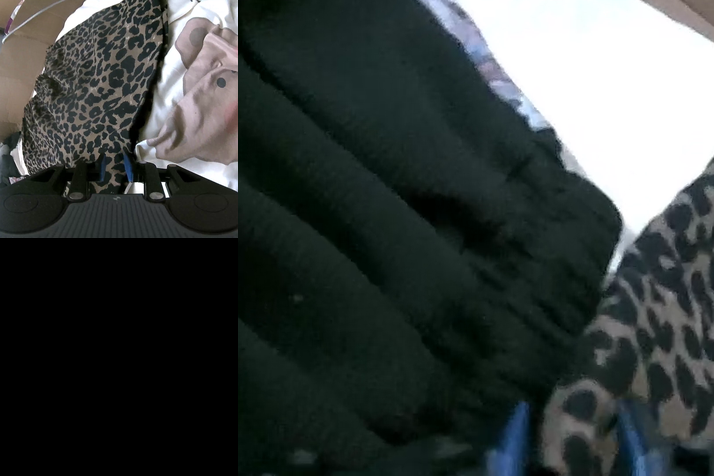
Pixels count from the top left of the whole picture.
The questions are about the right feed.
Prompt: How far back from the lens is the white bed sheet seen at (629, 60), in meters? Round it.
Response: 0.35 meters

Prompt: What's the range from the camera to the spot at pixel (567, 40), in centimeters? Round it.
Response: 32 centimeters

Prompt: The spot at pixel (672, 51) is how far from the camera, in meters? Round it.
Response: 0.38 meters

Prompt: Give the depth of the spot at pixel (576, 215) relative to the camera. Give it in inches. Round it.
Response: 8 inches

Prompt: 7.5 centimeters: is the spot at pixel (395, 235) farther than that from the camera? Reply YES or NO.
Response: YES

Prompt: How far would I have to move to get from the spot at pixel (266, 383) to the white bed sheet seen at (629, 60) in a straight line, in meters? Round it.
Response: 0.29 meters

